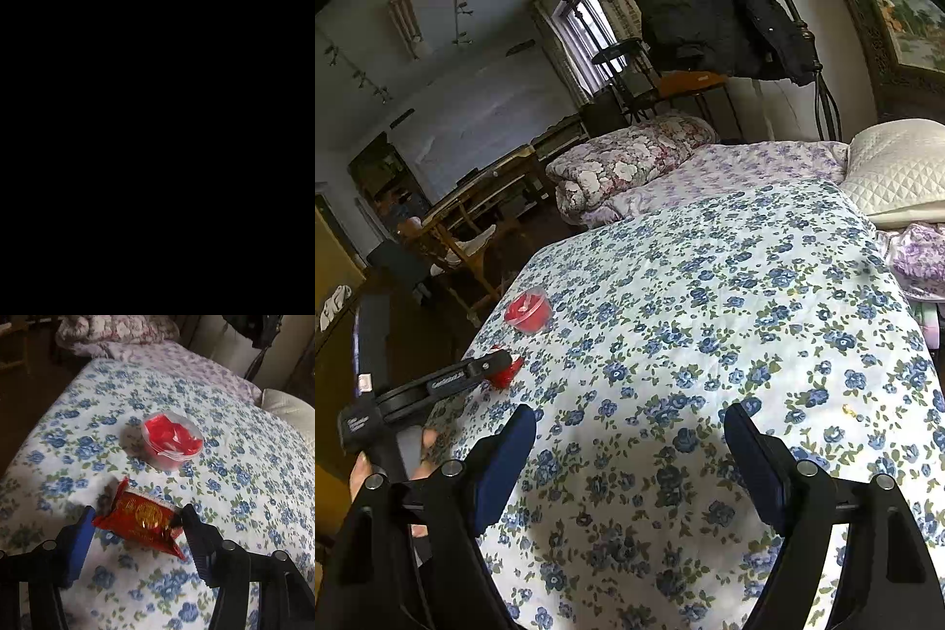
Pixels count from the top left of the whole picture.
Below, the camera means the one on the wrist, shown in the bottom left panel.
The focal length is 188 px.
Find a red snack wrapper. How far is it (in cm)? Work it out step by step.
Pixel: (143, 521)
Opposite edges: (136, 543), (155, 501)
Span in pixels = √((155 − 136)² + (543 − 501)²) = 46 px
Real span ≈ 3.0 cm
Distance = focal length × real span ÷ span in pixels = 188 × 3.0 ÷ 46 = 12.3 cm
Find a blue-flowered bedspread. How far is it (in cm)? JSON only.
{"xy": [245, 511], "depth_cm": 15.8}
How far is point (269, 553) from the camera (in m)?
0.13
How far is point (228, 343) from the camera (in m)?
1.15
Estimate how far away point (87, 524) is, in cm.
10.0
